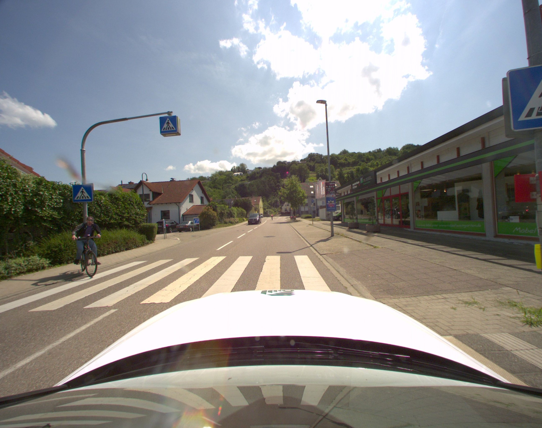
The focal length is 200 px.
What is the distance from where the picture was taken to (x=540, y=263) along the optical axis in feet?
15.1

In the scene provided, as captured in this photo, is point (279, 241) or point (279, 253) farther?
point (279, 241)

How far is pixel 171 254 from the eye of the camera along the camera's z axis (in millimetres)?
8711

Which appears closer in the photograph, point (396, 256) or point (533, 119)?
point (533, 119)

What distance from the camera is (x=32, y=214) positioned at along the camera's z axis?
23.6 ft

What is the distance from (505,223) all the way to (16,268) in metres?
16.1

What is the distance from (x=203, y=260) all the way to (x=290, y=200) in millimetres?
30573

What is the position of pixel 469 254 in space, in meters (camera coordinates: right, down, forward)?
(5.53, 1.16, 5.76)

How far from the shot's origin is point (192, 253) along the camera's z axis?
27.8ft

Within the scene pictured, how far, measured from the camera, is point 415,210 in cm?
1205

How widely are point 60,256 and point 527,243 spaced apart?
52.6 ft

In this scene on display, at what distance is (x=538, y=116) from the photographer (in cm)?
239

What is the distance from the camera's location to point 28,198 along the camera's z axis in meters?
6.95

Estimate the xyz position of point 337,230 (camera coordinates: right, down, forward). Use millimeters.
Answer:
(4613, 1263, 14909)

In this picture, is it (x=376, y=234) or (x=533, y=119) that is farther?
(x=376, y=234)

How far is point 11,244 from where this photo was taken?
6794 millimetres

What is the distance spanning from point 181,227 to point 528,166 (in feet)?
92.6

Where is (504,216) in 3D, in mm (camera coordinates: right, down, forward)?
(8446, 121, 7458)

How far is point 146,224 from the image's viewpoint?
1311 centimetres

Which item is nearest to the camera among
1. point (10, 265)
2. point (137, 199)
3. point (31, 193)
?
point (10, 265)

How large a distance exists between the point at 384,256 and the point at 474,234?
18.2 ft

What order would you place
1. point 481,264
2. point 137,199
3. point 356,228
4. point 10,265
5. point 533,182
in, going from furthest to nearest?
1. point 356,228
2. point 137,199
3. point 533,182
4. point 10,265
5. point 481,264

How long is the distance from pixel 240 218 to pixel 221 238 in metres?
27.2
